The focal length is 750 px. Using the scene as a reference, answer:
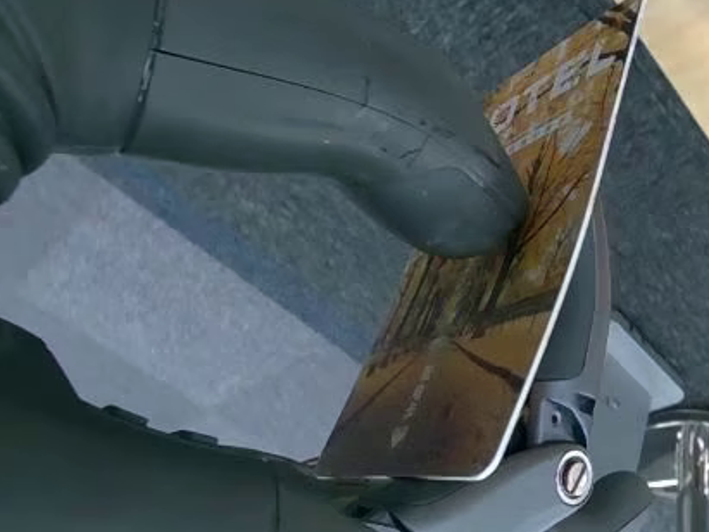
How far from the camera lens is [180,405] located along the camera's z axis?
6.512 ft

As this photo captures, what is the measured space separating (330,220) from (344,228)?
29mm

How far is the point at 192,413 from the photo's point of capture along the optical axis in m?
1.998

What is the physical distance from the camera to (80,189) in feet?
4.936

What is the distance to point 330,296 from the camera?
1531 mm

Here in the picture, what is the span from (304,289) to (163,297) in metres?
0.331

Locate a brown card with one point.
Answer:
(497,266)

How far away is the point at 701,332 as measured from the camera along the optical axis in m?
1.272

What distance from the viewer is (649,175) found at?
108.1 centimetres

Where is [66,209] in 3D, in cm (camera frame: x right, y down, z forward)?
(-53.8, -10.3, 155.8)

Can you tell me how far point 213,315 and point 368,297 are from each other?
37.2cm

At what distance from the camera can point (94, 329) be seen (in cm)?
181.5

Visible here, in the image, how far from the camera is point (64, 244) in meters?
1.635

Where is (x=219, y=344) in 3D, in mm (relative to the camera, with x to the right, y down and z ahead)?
(-292, 179, 1746)

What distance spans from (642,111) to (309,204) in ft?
1.981
